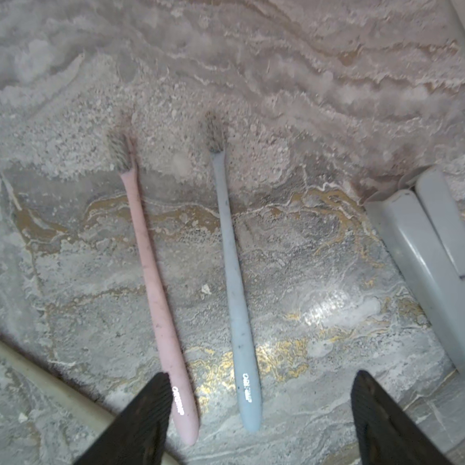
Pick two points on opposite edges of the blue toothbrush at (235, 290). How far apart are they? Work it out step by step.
Actual span ≈ 19.2 cm
Edges: (213, 112), (254, 432)
Span in the image = √((254 − 213)² + (432 − 112)²) = 323 px
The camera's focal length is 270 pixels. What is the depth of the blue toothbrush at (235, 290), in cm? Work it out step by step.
Depth = focal length × actual span ÷ span in the image = 270 × 19.2 ÷ 323 = 16.0 cm
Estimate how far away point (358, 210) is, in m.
0.17
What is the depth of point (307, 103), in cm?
15.8
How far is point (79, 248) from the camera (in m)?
0.16
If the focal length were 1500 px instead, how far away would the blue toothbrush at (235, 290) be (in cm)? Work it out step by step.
Depth = focal length × actual span ÷ span in the image = 1500 × 19.2 ÷ 323 = 89.2 cm
